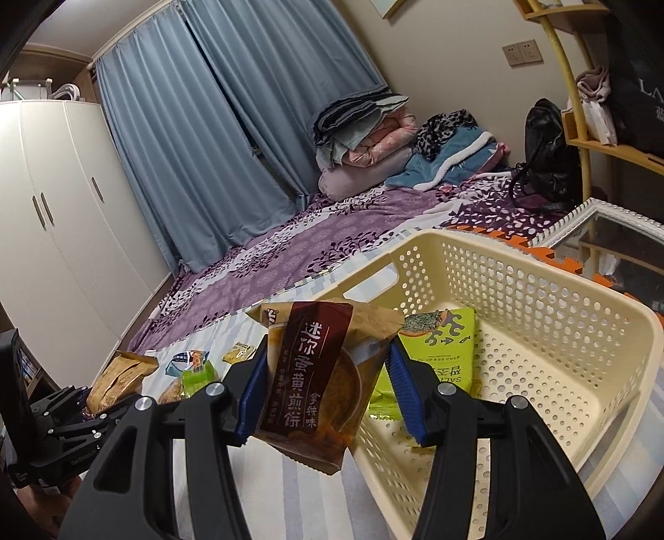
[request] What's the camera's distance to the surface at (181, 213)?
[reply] The camera is 1433 mm from the surface at (181, 213).
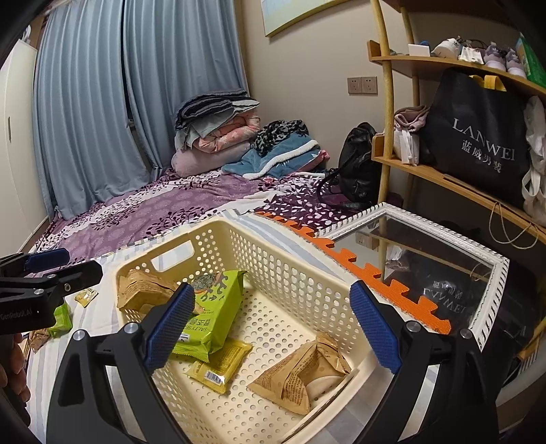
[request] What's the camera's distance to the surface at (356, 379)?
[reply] The camera is 98 mm from the surface at (356, 379).
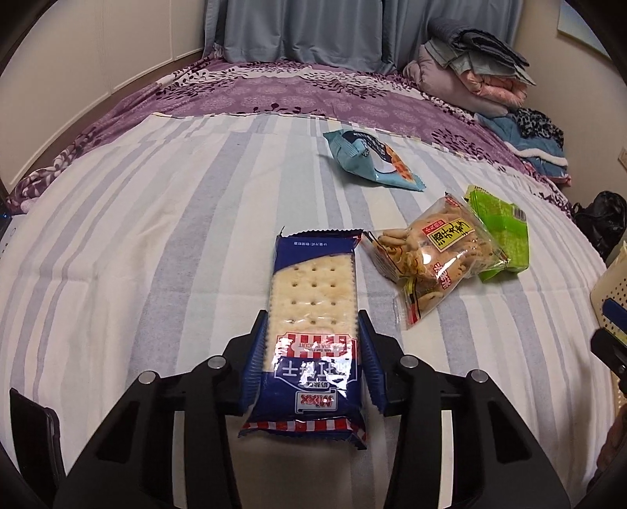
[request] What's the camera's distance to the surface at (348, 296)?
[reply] The camera is 121 mm from the surface at (348, 296).
